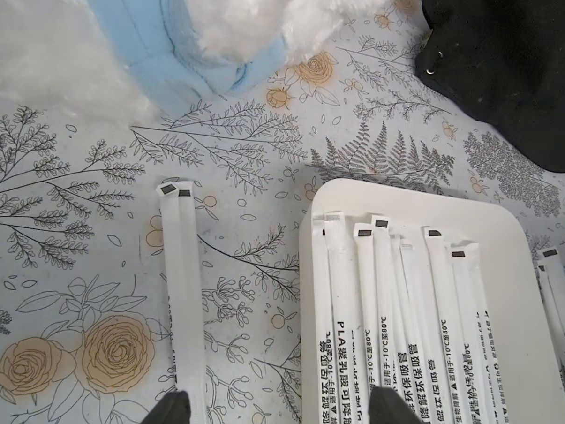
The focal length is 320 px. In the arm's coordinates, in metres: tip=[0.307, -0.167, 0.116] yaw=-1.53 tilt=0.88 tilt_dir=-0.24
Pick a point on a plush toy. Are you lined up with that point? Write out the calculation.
Plush toy: pixel (111, 30)
Where the gripper would land if lowered straight down: (218, 377)
Error right in the picture ~ -0.071 m
Error up in the picture ~ 0.143 m
Picture right, in the arm's axes = (cos(yaw), sin(yaw)) = (cos(-1.53), sin(-1.53)) = (0.041, -0.999)
Picture up, in the arm's axes = (-sin(yaw), cos(yaw)) = (0.999, 0.041)
Move = error right * picture right + error up * picture up = -0.071 * (0.041, -0.999) + 0.143 * (0.999, 0.041) = (0.140, 0.077) m
Target = tip + move = (0.307, -0.167) + (0.140, 0.077) = (0.447, -0.090) m
Length of the move = sqrt(0.140**2 + 0.077**2) = 0.160 m
Lined up (within 0.02 m)? 0.160 >= 0.02, so no
